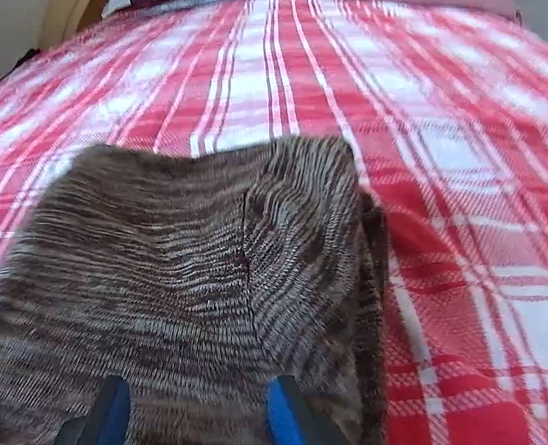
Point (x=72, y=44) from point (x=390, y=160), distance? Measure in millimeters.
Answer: About 1152 mm, straight-line.
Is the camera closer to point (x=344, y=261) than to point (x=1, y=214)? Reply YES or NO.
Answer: YES
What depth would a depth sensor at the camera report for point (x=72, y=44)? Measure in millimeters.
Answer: 1025 mm or so.
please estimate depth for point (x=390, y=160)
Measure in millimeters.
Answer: It's 268 mm away.
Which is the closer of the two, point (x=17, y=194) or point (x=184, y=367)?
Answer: Looks like point (x=184, y=367).
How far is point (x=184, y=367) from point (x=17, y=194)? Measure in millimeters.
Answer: Close to 267 mm.
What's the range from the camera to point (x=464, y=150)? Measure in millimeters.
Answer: Estimated at 278 mm.
